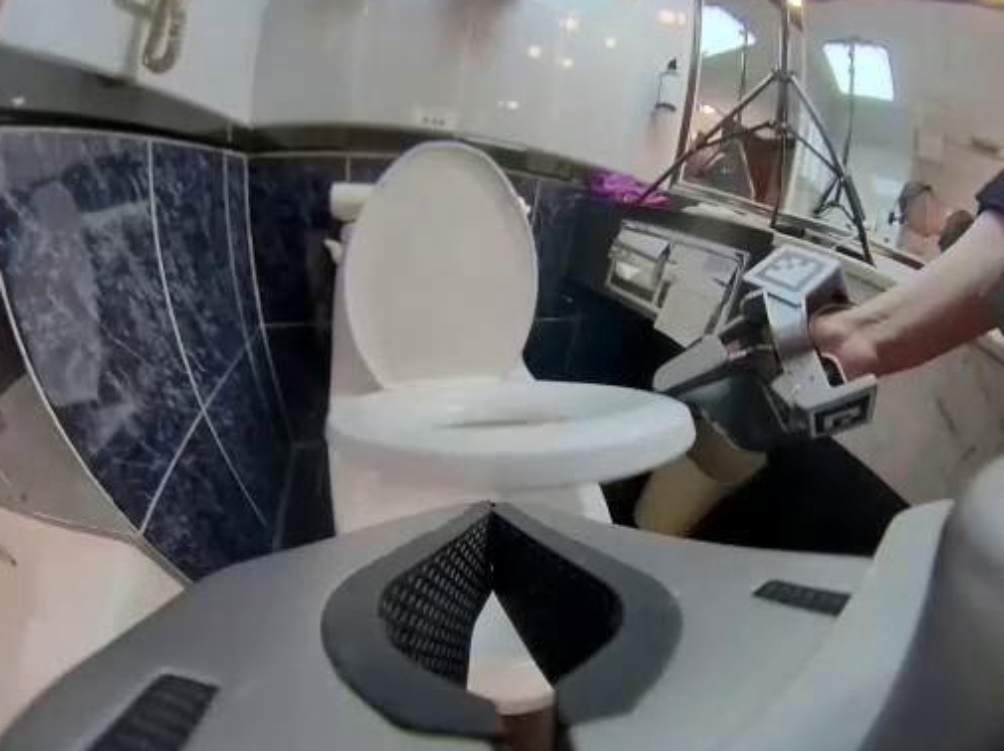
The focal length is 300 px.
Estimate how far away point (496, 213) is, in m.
0.523
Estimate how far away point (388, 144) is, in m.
0.562
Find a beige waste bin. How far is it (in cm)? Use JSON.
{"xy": [690, 483], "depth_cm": 58.7}
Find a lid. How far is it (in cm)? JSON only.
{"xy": [440, 261], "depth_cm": 51.7}
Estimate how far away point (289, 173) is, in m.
0.523
